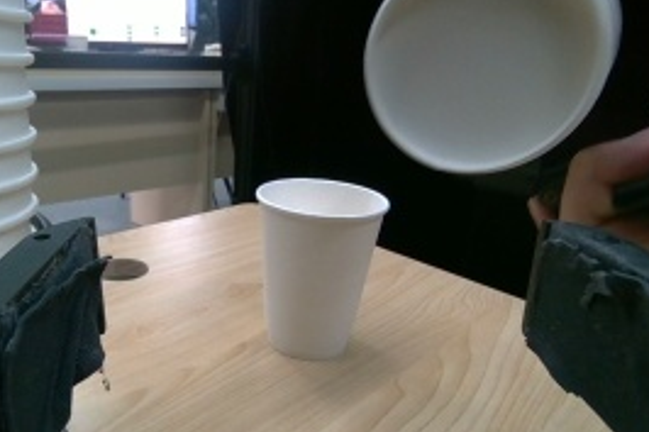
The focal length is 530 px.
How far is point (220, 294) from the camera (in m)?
0.452
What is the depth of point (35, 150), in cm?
159.8
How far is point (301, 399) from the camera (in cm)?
32.6
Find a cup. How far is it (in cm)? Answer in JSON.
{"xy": [313, 220], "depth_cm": 32.0}
